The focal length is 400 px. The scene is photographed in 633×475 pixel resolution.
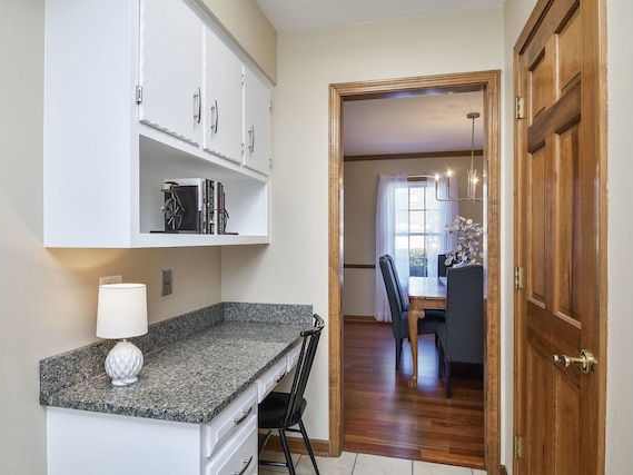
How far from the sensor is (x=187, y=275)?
217 centimetres

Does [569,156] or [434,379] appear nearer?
[569,156]

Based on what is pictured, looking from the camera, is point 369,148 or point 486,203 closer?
point 486,203

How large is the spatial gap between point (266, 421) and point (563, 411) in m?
1.19

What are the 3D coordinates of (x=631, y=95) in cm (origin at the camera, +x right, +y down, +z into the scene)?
(72, -32, 93)

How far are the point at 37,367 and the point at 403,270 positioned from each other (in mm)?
5205

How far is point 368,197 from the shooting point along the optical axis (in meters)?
6.19

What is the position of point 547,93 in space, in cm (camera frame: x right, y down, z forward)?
(89, -55, 156)

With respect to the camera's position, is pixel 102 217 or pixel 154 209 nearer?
pixel 102 217

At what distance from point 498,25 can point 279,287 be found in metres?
1.94

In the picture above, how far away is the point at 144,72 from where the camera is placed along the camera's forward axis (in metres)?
1.27

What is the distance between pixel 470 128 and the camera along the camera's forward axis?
4.66m

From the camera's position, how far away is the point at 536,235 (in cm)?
170

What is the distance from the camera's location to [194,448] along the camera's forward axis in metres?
1.16

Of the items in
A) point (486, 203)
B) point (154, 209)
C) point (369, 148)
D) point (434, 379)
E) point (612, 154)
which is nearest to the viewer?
point (612, 154)

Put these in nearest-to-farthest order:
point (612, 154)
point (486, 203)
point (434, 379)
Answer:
point (612, 154), point (486, 203), point (434, 379)

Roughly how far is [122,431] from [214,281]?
4.24ft

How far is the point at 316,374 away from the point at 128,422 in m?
1.37

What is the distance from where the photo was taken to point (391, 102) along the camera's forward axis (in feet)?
12.3

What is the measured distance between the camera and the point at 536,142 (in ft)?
5.49

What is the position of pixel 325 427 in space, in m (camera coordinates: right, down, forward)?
(0.05, 1.14, 2.41)

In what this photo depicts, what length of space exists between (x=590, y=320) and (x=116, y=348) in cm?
146

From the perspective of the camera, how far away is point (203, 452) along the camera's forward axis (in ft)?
3.86
